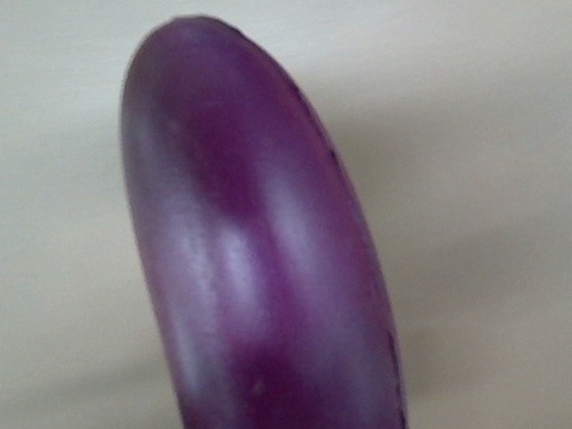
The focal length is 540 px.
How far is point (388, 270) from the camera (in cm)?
21.0
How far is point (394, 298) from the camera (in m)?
0.213
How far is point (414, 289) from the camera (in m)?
0.213
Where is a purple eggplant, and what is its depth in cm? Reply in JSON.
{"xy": [269, 295], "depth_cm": 9.1}
